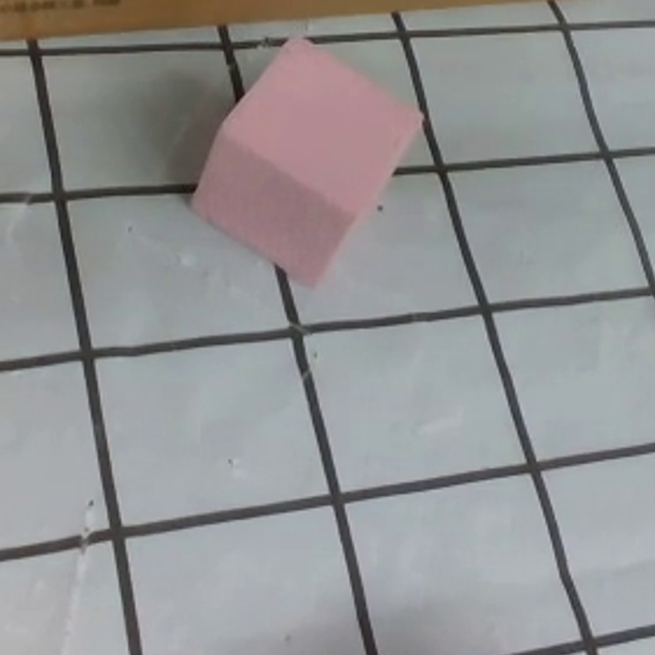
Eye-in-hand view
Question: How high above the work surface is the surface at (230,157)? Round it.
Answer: 3 centimeters

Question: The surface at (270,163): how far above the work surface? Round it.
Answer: 4 centimeters

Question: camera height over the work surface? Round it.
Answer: 29 centimeters

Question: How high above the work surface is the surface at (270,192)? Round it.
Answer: 3 centimeters

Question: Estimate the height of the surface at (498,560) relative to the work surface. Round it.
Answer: 0 centimeters

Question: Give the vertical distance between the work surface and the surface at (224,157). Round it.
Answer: 3 centimeters

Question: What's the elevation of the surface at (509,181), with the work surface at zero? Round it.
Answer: 0 centimeters

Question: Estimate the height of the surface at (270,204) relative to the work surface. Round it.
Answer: 2 centimeters

